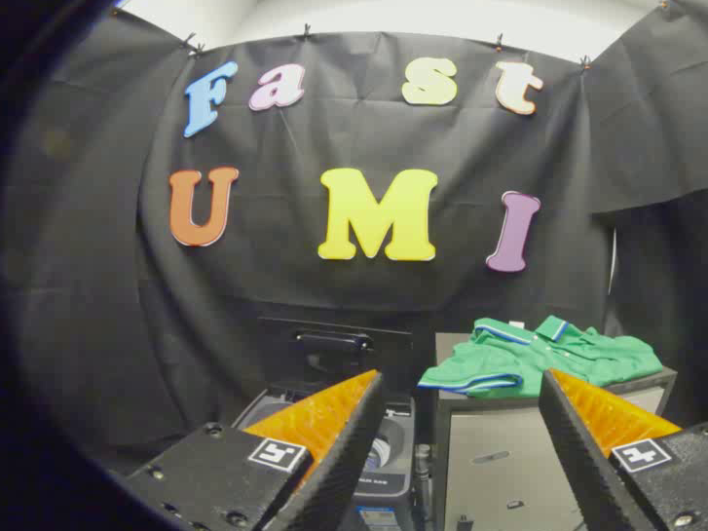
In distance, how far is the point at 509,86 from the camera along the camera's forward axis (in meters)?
0.882

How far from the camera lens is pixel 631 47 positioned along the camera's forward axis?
0.472 m

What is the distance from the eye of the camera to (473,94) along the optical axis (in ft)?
2.971

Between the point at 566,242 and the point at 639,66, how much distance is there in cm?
79.1

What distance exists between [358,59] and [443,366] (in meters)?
1.182

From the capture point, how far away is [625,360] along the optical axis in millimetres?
341

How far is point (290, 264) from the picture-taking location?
40.27 inches

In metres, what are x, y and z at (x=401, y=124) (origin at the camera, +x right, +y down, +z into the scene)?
(0.125, -0.535, 0.942)

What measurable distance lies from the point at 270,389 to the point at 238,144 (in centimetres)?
92.0

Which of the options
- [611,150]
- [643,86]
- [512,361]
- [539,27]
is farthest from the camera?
[539,27]

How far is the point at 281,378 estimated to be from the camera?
73.8cm

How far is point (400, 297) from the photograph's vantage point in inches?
38.44

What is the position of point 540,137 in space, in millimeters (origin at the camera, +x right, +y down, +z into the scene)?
(621, -528, 872)

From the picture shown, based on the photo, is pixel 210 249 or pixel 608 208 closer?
pixel 608 208

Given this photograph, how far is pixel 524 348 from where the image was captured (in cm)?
48.4

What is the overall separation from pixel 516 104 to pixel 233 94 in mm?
1133
